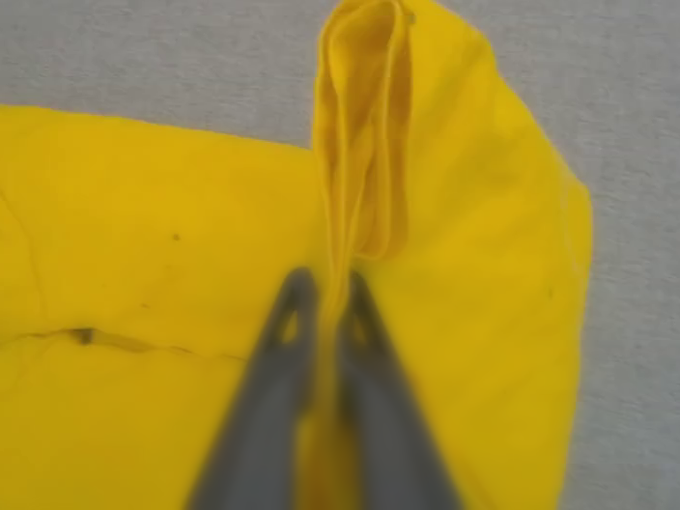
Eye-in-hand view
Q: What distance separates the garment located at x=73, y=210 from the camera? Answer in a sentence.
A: I'd estimate 18.9 cm.
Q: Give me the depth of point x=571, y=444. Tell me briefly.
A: 17.1 cm from the camera.
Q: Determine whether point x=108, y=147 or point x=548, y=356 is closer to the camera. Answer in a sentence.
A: Point x=548, y=356 is in front.
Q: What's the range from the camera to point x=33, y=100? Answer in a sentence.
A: That's 21.2 cm.
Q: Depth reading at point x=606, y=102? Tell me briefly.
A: Maybe 19.7 cm.
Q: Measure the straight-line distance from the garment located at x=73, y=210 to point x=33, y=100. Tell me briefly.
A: 6.9 cm
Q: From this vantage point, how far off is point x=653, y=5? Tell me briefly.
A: Roughly 20.8 cm.
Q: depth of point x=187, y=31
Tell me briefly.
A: Roughly 21.5 cm from the viewpoint.
